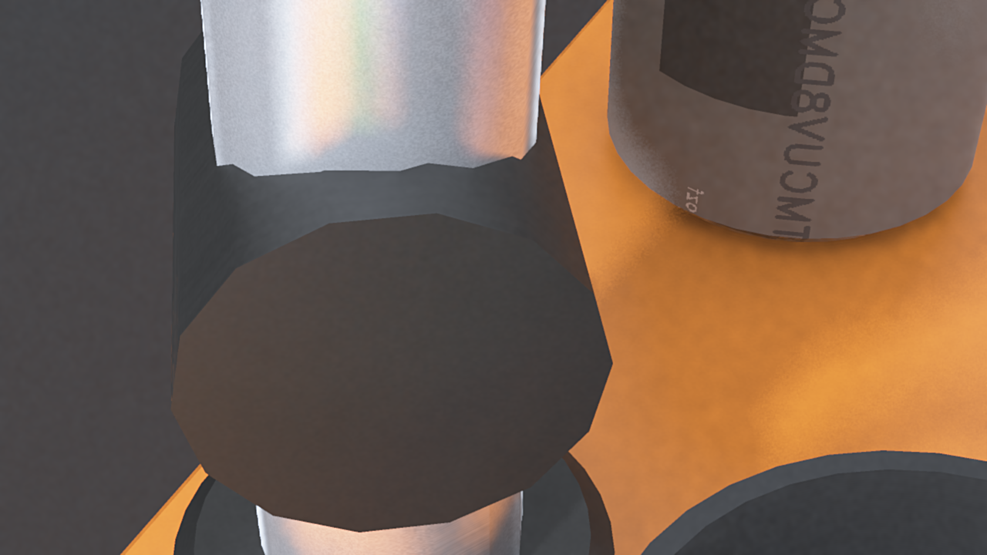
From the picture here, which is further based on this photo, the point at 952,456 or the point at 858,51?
the point at 858,51

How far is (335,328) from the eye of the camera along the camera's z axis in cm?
19.7

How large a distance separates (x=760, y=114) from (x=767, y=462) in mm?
74

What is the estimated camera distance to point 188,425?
0.20 m

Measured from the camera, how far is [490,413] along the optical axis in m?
0.21

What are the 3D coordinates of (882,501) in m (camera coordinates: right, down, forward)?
(0.046, 0.026, 0.195)

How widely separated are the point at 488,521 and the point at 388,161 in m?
0.07

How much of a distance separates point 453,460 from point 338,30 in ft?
0.20

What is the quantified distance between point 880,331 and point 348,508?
170mm

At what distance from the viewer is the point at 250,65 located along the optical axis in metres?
0.19

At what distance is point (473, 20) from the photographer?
184mm

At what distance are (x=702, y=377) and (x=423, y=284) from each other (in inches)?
6.22

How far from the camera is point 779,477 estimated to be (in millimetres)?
191

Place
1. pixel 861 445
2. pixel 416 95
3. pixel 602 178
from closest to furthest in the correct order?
pixel 416 95 < pixel 861 445 < pixel 602 178

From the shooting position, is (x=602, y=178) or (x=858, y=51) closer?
(x=858, y=51)

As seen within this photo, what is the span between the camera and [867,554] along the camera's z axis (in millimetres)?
202

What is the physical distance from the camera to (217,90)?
198 millimetres

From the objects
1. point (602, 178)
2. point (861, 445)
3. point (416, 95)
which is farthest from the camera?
point (602, 178)

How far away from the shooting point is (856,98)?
34.2 centimetres

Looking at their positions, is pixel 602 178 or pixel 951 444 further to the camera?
pixel 602 178

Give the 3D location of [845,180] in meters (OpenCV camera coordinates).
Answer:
(0.075, -0.021, 0.356)

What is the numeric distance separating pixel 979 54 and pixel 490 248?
0.636 ft

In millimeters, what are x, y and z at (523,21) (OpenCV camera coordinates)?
(4, -30, 192)
